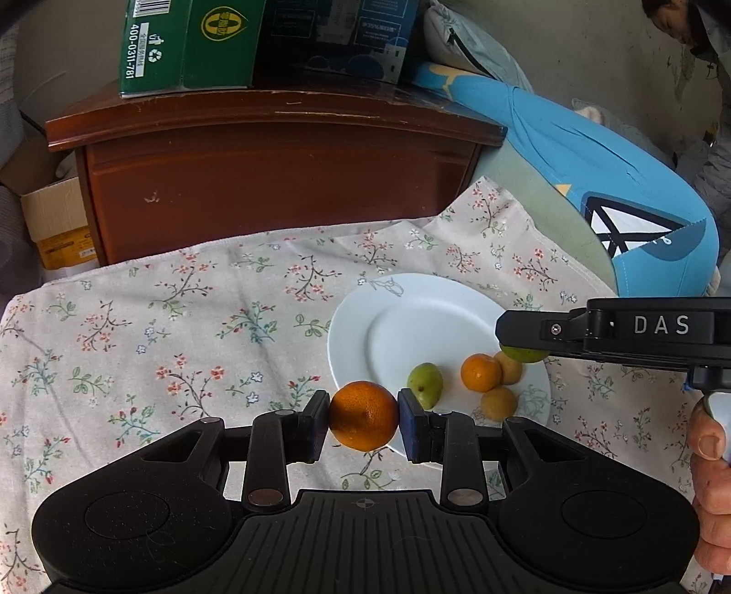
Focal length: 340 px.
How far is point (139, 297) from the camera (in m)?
0.262
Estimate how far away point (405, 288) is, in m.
0.334
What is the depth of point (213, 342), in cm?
25.4
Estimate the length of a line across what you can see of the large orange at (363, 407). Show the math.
True span: about 3.1 cm
Edge pixels: (362, 451), (365, 381)
Span in pixels = sqrt((365 - 362)^2 + (451 - 381)^2) = 70 px
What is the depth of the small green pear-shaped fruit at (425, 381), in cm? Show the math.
True span: about 3.0 cm
Edge pixels: (415, 367), (439, 400)
Span in pixels = sqrt((439 - 415)^2 + (400 - 367)^2) = 41 px
Depth = focal length * true span / span in pixels = 340 * 3.0 / 41 = 24.9 cm
